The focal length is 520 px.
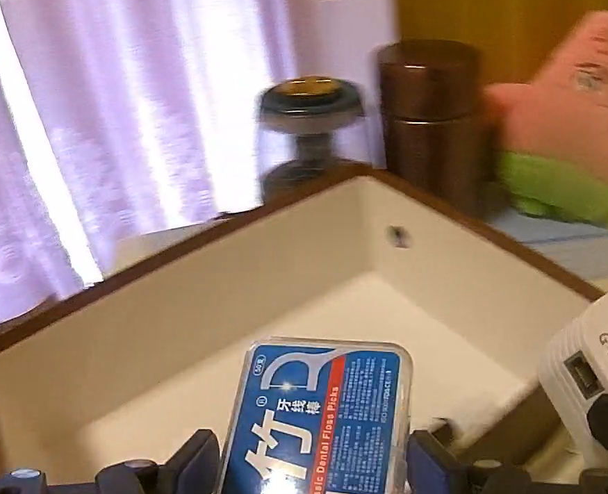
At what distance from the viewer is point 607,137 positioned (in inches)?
18.19

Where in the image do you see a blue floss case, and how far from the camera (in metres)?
(314, 464), 0.133 metres

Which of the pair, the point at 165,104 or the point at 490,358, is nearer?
the point at 490,358

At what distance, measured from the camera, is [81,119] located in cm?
135.3

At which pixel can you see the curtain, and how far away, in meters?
(84, 46), 1.244 meters

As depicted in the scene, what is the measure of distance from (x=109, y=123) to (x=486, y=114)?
1155 mm

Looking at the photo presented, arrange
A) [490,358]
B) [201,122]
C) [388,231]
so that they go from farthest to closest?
[201,122], [388,231], [490,358]

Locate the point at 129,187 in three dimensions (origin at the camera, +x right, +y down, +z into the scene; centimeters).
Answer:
(-52.6, -18.8, 150.9)

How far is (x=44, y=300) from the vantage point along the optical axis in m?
1.649

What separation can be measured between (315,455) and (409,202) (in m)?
0.296

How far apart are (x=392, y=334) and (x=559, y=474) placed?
0.187 meters

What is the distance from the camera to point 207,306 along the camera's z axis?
1.319 ft

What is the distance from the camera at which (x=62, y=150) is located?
4.532ft

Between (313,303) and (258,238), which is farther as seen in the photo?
(313,303)

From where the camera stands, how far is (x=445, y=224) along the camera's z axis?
0.380 meters

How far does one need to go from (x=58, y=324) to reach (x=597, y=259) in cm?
49.9

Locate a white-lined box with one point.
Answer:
(216, 317)

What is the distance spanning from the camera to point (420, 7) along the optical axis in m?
0.499

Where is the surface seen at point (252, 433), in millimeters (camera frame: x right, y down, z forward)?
(-15, 53, 142)

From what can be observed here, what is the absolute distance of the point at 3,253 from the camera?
1.519 meters
